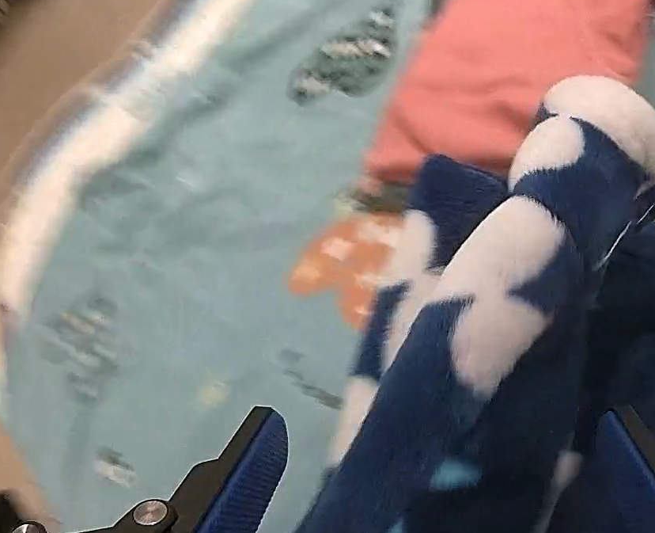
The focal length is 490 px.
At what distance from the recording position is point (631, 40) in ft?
0.83

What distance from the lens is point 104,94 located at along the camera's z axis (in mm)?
785

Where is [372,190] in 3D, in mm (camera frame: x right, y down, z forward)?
(35, -60, 385)

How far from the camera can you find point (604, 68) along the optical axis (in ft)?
0.83

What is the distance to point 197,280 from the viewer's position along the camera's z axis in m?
0.52

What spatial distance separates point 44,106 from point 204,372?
215.7 centimetres

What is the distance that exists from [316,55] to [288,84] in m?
0.05

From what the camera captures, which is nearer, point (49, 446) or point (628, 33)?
point (628, 33)

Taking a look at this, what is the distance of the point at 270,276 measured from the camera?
17.43 inches

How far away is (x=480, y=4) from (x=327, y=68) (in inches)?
9.01

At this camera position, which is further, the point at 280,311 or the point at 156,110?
the point at 156,110

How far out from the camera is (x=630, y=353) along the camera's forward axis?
20.4 centimetres

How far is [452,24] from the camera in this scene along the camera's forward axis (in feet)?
1.20

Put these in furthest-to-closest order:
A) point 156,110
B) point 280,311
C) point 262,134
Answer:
point 156,110 → point 262,134 → point 280,311

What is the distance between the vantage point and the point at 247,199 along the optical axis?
52.9 centimetres

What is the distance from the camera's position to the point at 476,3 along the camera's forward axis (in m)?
0.36

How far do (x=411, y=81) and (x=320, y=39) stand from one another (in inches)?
10.93

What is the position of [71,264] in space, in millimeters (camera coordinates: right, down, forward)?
(-362, -5, 618)

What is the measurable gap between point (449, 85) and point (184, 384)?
0.35 m

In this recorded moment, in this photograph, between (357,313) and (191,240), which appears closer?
(357,313)

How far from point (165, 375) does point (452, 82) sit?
1.249 ft

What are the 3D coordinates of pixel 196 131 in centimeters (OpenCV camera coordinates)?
(-18.4, -18.0, 63.3)

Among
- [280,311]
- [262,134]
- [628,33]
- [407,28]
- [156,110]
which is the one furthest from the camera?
[156,110]
